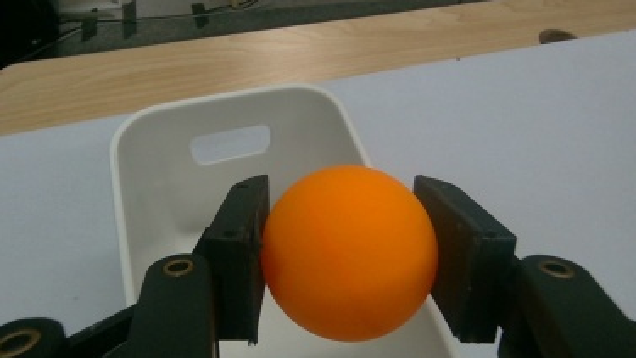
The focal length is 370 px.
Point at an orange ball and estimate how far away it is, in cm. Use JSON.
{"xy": [350, 257], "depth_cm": 8.0}
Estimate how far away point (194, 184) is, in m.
0.201
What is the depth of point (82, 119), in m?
0.302
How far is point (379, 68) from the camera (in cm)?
35.3
